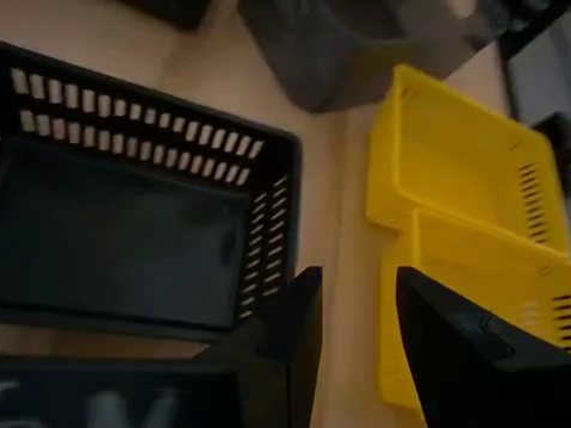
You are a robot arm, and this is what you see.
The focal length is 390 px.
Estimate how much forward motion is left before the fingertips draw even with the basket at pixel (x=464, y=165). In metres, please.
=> 0.254 m.
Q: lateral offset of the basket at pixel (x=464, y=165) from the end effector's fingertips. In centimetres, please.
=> Right by 11.4 cm.
